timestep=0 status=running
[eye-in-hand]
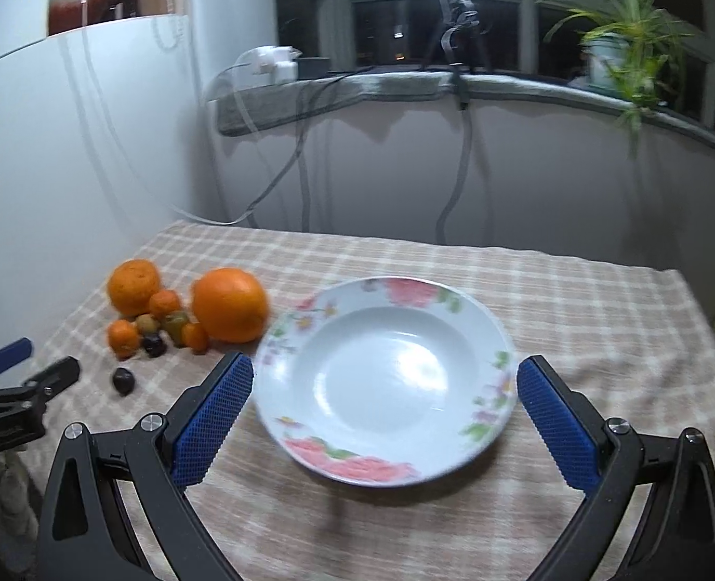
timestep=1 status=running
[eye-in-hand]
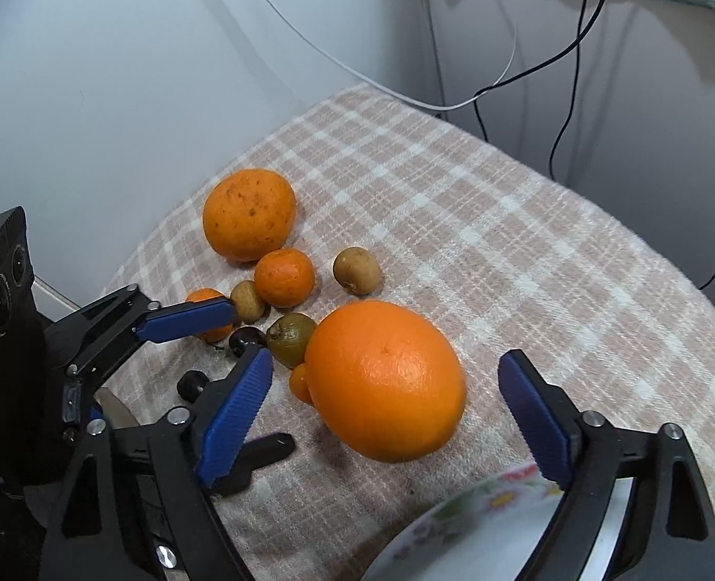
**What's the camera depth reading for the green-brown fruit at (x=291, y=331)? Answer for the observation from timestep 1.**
17.3 centimetres

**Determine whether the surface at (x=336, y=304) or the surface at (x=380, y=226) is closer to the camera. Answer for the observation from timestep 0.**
the surface at (x=336, y=304)

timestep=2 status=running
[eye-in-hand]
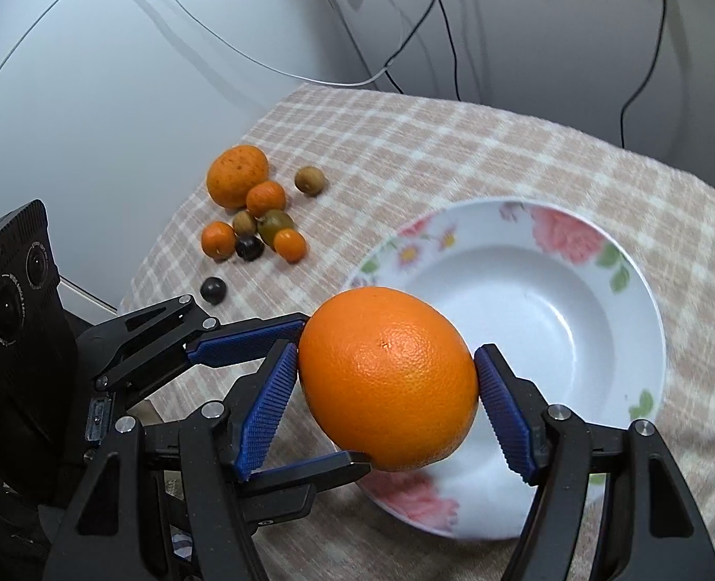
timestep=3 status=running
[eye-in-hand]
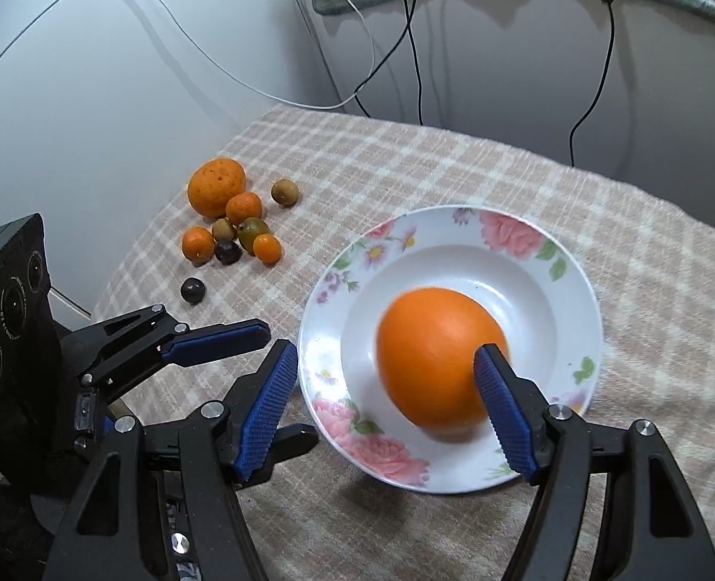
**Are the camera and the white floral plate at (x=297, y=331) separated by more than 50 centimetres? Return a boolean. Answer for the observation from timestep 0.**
false

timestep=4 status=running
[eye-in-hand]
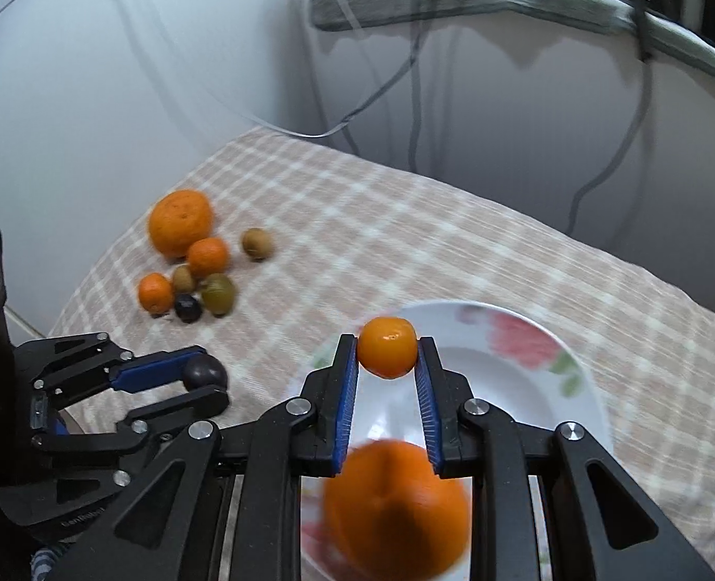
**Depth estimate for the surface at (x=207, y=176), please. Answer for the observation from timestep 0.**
58.6 centimetres

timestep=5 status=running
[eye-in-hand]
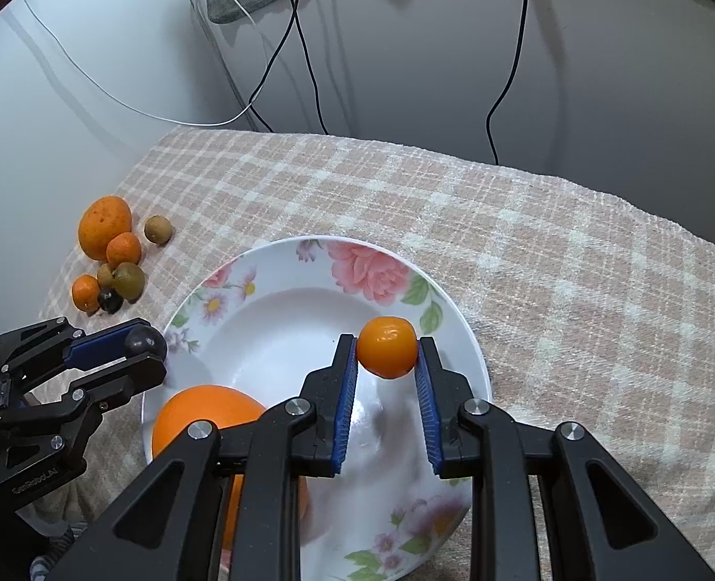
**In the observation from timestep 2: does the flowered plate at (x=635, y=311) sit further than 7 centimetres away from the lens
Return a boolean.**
true

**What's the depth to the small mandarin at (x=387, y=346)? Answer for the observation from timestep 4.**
11.1 centimetres

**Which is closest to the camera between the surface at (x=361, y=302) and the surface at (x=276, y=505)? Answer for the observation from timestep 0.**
the surface at (x=276, y=505)

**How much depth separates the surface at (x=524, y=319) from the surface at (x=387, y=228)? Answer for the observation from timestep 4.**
10.3 centimetres

